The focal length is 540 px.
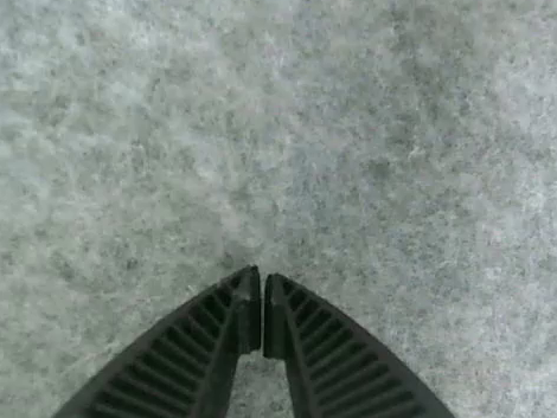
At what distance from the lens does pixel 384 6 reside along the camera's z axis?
13.8 cm

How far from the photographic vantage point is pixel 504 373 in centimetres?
14.7

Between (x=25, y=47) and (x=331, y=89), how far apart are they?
0.234 feet

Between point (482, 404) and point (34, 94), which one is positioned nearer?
point (34, 94)

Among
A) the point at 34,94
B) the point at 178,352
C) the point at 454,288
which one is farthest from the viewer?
the point at 454,288

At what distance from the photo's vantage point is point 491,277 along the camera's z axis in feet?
0.480

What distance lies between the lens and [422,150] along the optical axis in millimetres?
141

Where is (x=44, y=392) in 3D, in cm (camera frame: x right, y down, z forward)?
(-5.2, 4.0, 12.1)

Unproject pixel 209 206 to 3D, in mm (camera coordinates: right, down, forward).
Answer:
(-17, -1, 129)

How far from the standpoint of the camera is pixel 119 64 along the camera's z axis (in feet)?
0.408

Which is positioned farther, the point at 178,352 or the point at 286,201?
the point at 286,201

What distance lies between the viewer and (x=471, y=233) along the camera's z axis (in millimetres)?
145

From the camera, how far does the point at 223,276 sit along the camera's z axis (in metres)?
0.130

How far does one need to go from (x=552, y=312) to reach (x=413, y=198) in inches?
2.06

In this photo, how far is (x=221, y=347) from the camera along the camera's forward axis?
10.0cm

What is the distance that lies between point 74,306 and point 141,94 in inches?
1.99

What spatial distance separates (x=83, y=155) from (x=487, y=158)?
0.104m

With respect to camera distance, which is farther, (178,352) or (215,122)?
(215,122)

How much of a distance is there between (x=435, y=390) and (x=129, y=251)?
0.282ft

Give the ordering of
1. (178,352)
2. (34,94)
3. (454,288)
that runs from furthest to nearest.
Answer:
(454,288) > (34,94) > (178,352)

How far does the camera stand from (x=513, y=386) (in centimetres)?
14.7

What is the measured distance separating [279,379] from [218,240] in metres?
0.036

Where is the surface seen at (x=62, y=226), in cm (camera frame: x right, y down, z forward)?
(-4.8, 0.4, 12.2)
